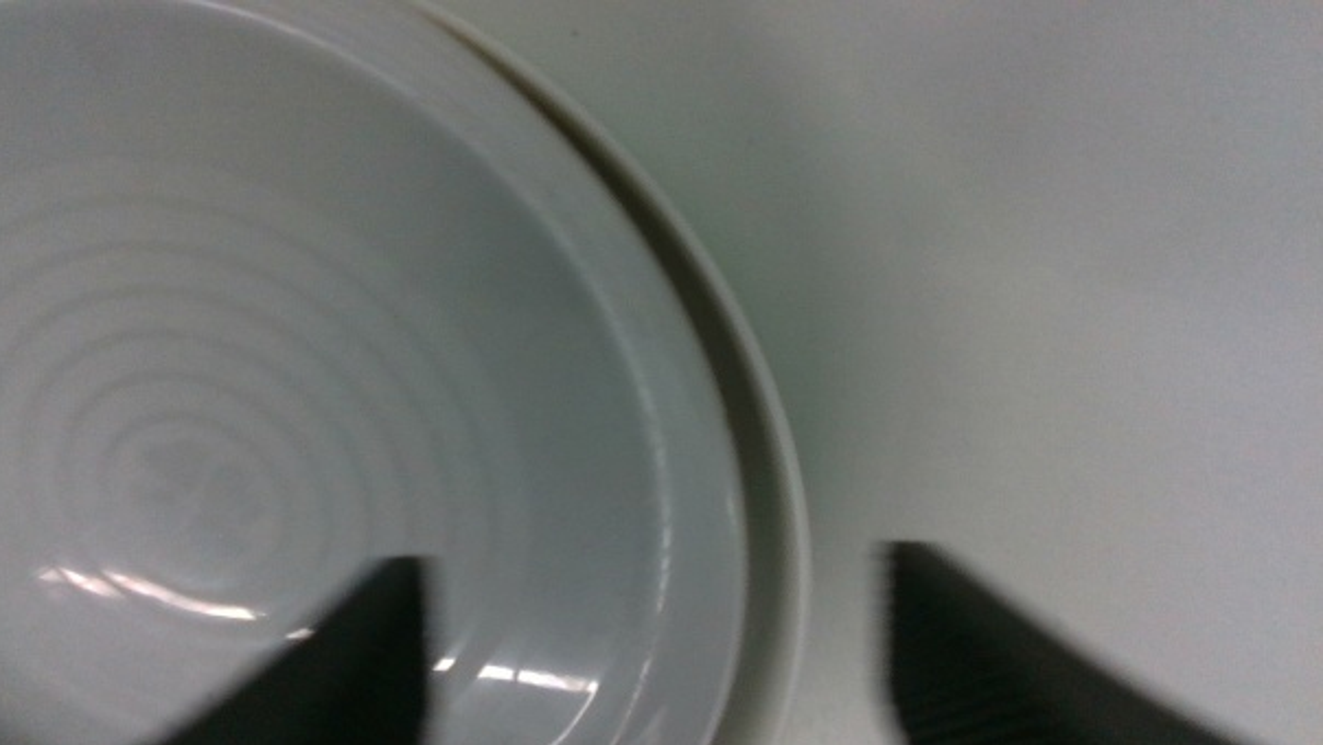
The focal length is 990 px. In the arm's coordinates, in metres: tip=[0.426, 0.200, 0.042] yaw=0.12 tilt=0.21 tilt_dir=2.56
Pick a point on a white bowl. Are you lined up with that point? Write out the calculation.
White bowl: pixel (312, 351)
Where the gripper would land: (705, 520)
Error right in the picture: about -0.069 m
Error up in the picture: about 0.027 m
Picture right, in the arm's axes = (cos(yaw), sin(yaw)) = (cos(0.12), sin(0.12)) = (0.993, 0.120)
Picture up, in the arm's axes = (-sin(yaw), cos(yaw)) = (-0.120, 0.993)
Move = error right * picture right + error up * picture up = -0.069 * (0.993, 0.120) + 0.027 * (-0.120, 0.993) = (-0.072, 0.019) m
New position = tip + move = (0.426, 0.200) + (-0.072, 0.019) = (0.354, 0.219) m
Length of the move = sqrt((-0.072)^2 + 0.019^2) = 0.074 m
Lined up (within 0.02 m)? 0.074 >= 0.02, so no
